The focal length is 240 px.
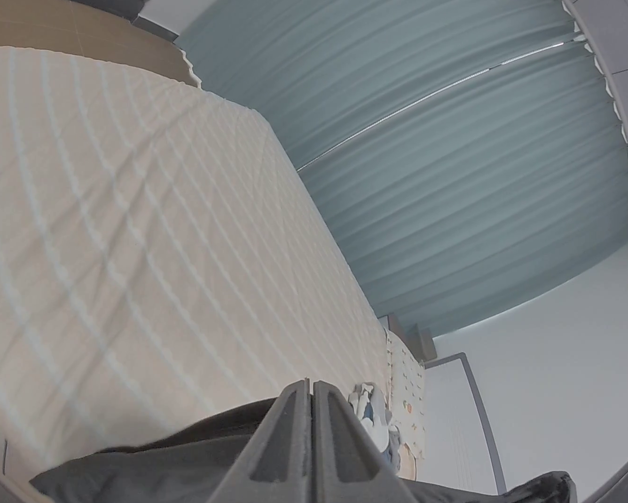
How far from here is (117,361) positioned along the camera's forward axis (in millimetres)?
261

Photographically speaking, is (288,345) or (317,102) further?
(317,102)

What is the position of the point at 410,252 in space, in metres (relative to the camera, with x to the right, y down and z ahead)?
(0.699, 0.004, 1.709)

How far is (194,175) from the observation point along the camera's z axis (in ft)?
1.90

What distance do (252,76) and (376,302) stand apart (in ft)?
6.50

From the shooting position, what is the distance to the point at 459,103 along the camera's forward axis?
130.5cm

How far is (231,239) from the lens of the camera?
61.5 cm

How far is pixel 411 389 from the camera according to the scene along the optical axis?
1.20m

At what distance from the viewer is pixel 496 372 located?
1223 mm

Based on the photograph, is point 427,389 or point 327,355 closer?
point 327,355

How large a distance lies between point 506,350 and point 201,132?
6.755 feet

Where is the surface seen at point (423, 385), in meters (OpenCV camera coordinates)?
(0.743, 0.895, 1.423)

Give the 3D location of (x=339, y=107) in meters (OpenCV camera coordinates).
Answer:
(0.174, -0.969, 1.505)

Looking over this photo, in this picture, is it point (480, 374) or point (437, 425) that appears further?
point (480, 374)

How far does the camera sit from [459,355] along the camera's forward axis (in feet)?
4.91

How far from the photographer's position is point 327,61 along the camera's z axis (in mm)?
1415

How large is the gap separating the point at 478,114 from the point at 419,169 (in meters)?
0.56

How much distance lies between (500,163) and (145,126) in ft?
6.23

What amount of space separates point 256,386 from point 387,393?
0.89 meters

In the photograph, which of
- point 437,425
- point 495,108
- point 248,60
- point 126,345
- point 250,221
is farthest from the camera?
point 248,60

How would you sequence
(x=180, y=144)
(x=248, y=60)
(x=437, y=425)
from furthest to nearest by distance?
(x=248, y=60) > (x=437, y=425) > (x=180, y=144)

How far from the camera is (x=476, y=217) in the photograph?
1506 millimetres

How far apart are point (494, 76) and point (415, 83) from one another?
563 millimetres
